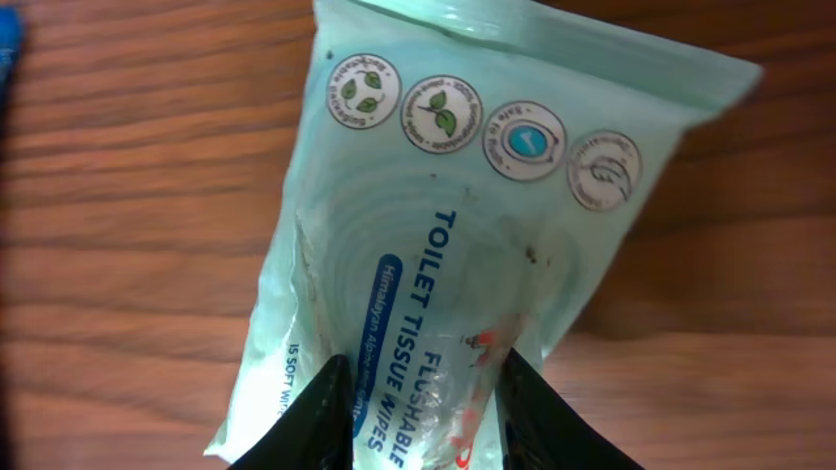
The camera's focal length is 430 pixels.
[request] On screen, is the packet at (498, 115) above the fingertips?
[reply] Yes.
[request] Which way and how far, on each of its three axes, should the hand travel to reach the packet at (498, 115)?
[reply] It's 19 millimetres right, 56 millimetres up and 26 millimetres forward.
